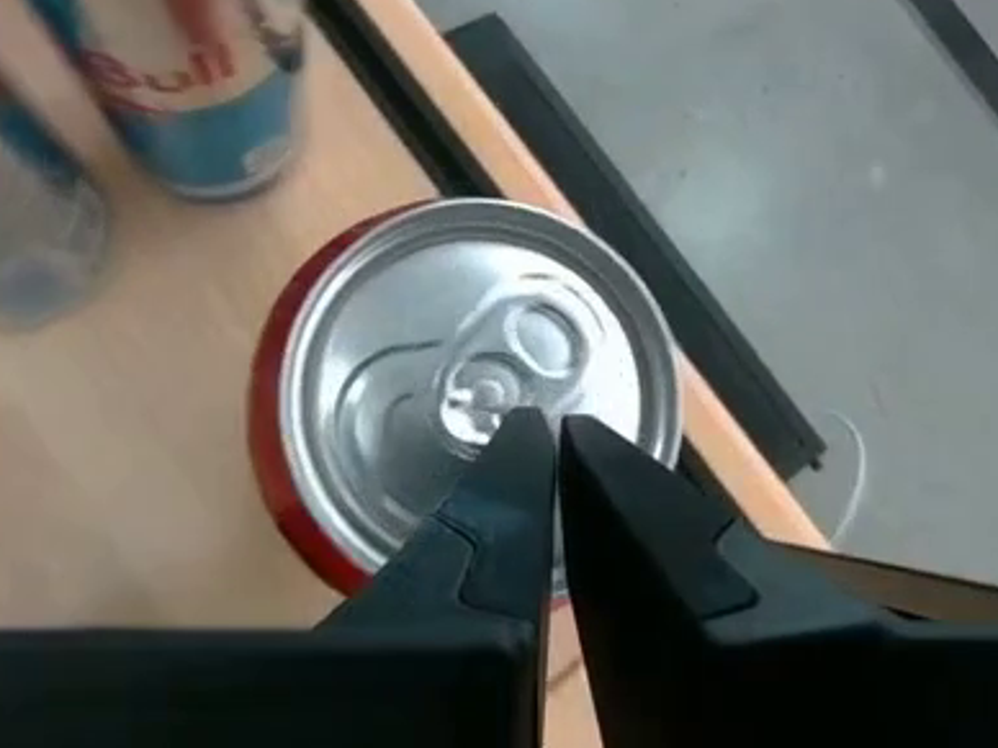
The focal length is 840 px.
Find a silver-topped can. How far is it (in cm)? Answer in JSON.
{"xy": [464, 312], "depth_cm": 11.3}
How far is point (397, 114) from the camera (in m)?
0.259
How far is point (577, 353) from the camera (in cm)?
11.5
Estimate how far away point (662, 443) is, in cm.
11.6
